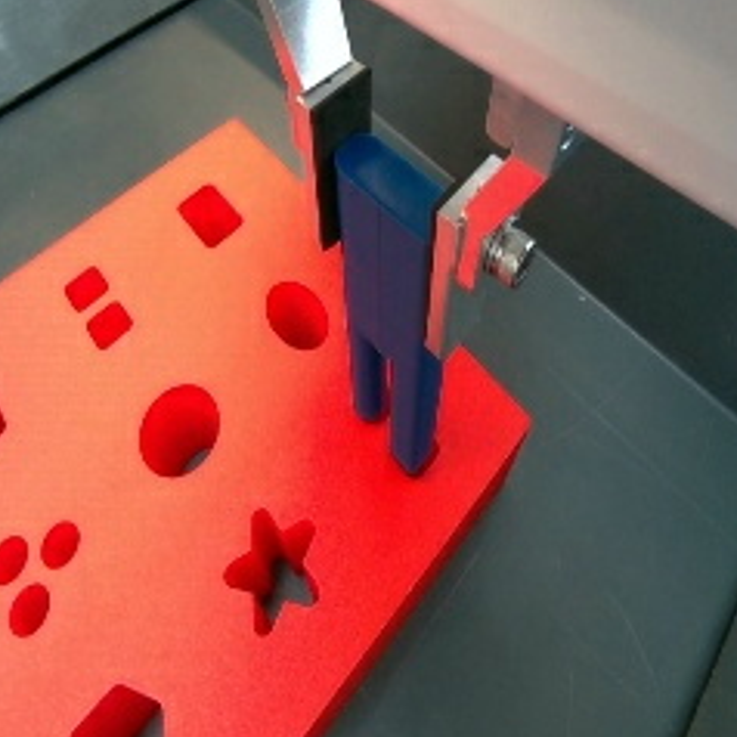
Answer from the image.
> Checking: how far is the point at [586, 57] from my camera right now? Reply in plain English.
The point at [586, 57] lies at roughly 0.067 m from the camera.
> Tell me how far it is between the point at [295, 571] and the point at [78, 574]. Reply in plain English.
The Euclidean distance from the point at [295, 571] to the point at [78, 574] measures 0.091 m.
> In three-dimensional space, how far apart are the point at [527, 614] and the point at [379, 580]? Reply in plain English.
Measured point to point, the point at [527, 614] and the point at [379, 580] are 0.087 m apart.
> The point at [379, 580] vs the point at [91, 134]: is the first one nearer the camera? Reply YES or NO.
YES
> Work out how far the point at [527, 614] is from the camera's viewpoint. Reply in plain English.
The z-distance from the camera to the point at [527, 614] is 0.231 m.
